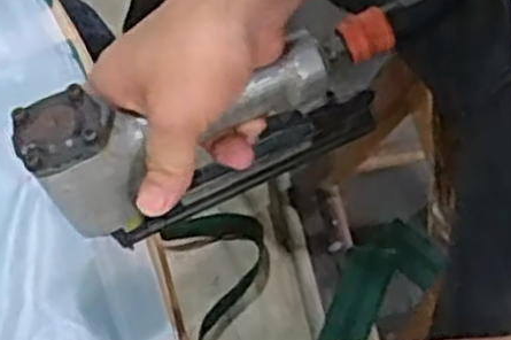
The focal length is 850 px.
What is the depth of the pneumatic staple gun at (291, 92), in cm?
49.9
